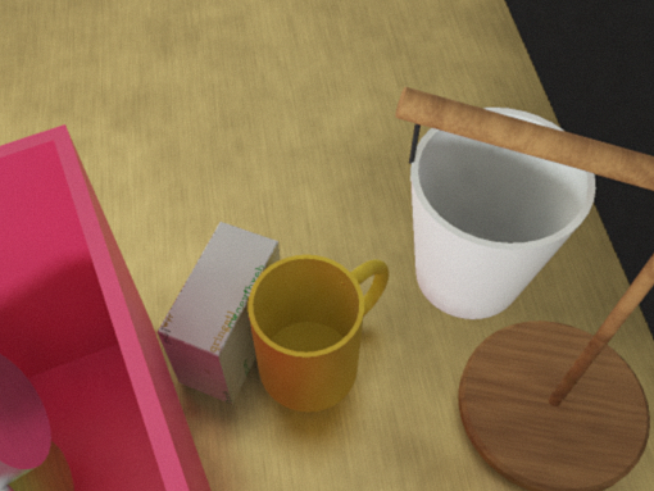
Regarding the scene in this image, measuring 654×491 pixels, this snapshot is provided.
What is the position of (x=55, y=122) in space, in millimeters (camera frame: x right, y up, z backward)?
(-246, 111, -652)

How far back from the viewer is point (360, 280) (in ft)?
1.555

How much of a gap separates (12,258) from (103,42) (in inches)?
14.39

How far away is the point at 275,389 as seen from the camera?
492 millimetres

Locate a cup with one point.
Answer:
(489, 210)

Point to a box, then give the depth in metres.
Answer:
[217,313], 0.455 metres

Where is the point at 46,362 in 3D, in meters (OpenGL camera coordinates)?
(-0.201, -0.084, -0.509)

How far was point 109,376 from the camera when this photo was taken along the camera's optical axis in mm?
516

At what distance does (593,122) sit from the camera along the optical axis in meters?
1.139

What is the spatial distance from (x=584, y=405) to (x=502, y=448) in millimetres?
64

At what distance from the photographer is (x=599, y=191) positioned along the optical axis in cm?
114.6

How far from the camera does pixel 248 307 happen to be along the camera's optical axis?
1.530ft

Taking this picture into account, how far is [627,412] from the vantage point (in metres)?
0.497

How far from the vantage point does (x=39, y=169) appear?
1.194 feet
